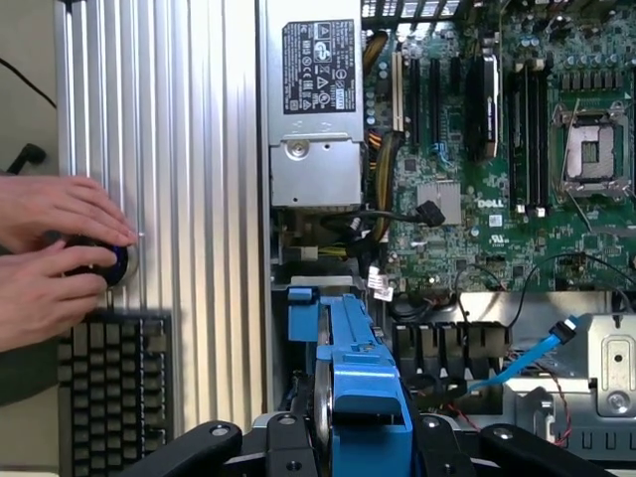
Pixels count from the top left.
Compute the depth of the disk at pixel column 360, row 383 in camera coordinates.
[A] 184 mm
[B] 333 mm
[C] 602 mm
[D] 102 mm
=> D
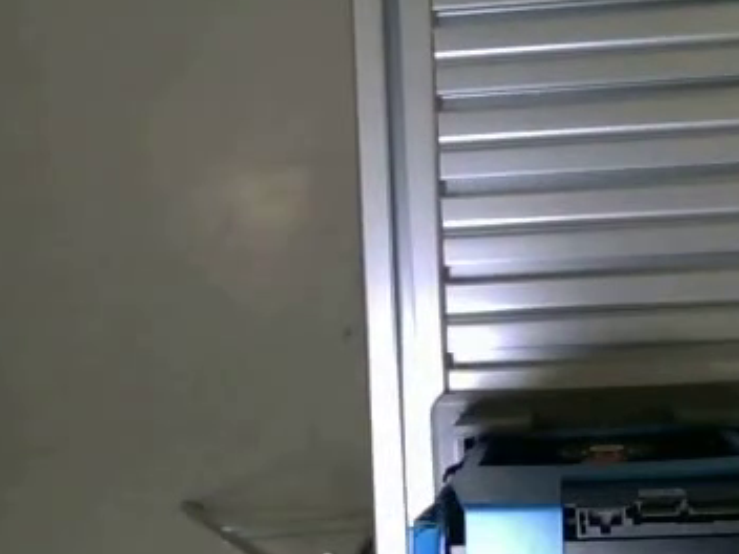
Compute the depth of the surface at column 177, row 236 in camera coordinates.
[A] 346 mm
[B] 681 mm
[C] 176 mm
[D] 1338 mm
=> D
